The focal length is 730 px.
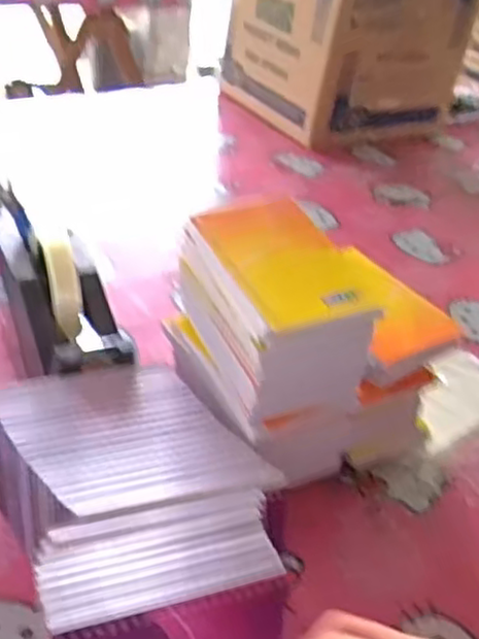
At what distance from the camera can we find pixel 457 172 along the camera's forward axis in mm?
1104

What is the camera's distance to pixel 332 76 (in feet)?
3.506

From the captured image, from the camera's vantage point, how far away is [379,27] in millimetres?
1076

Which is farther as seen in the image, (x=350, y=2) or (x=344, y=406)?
(x=350, y=2)

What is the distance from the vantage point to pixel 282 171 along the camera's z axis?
1.050 metres

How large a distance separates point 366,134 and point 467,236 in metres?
0.303

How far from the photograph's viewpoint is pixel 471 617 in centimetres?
48.7

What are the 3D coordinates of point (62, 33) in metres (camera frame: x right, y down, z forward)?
(-0.567, -0.914, 2.307)

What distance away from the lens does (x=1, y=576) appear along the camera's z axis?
0.452m

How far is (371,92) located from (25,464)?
39.15 inches

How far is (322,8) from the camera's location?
103.6 cm

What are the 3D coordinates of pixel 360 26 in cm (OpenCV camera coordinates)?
(17.3, -42.3, 107.0)

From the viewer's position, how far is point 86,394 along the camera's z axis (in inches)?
19.45

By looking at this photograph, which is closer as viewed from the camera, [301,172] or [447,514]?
[447,514]

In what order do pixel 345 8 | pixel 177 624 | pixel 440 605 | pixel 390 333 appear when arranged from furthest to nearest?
pixel 345 8 → pixel 390 333 → pixel 440 605 → pixel 177 624

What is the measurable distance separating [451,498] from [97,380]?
289 millimetres

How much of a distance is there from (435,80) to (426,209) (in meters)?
0.338

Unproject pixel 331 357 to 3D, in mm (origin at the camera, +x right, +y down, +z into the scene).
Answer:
(58, 24, 467)

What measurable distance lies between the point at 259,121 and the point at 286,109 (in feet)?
0.162

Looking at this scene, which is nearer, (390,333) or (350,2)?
(390,333)

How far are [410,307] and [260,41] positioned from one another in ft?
2.477

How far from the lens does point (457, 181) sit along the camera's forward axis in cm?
107.3

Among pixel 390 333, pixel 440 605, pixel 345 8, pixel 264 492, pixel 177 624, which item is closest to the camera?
pixel 177 624
